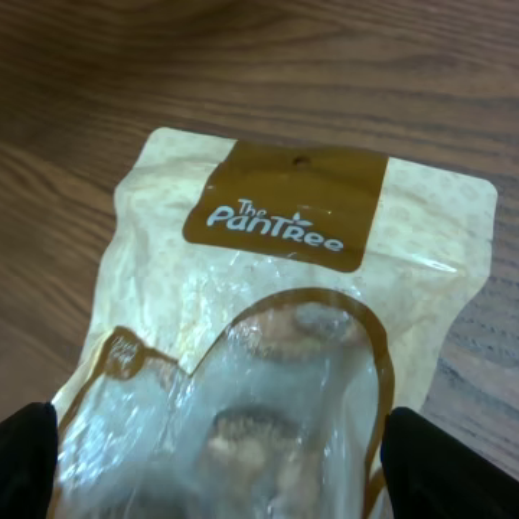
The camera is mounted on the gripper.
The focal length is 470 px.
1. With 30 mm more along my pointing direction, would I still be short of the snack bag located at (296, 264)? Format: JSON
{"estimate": true}
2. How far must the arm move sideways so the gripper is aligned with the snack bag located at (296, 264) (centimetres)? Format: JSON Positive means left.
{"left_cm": -2.6}
